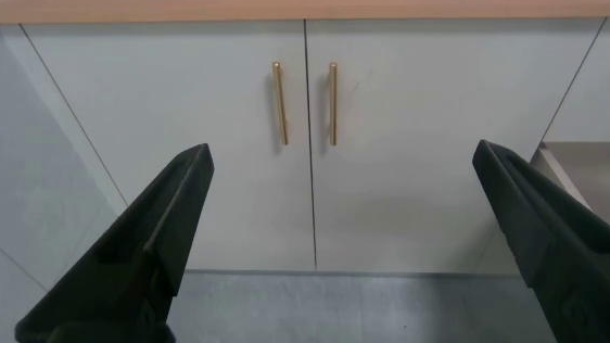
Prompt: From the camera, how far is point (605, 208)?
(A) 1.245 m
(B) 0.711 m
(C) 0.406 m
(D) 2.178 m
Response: (B)

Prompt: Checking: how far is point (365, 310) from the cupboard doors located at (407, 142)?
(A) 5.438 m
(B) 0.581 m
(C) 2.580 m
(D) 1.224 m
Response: (B)

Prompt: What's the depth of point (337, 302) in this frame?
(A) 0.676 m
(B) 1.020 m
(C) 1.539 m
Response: (B)

